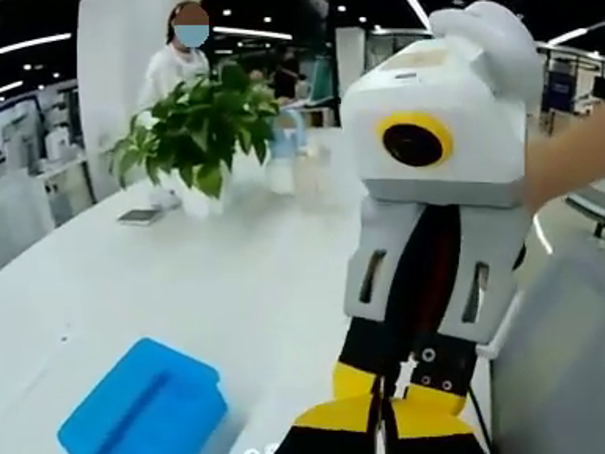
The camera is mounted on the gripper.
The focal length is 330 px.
Input: Find the depth of the blue container located at (142, 423). (Unit: cm)
Output: 28.9
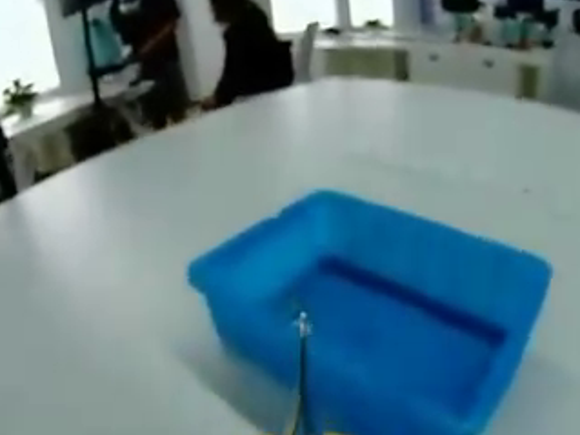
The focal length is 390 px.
Input: Find the depth of the surface at (346, 113). (Unit: cm)
Output: 68.9
